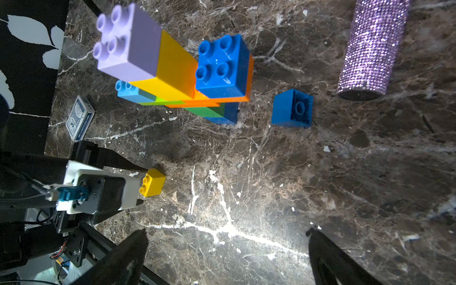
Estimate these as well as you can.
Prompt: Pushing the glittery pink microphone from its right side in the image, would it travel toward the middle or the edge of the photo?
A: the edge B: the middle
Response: B

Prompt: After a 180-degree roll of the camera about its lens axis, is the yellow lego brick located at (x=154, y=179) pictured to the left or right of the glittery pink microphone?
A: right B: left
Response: A

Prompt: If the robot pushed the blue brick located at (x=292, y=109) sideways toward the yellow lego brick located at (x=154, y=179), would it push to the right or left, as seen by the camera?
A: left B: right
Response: A

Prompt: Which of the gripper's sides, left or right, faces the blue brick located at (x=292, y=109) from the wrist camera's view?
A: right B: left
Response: A

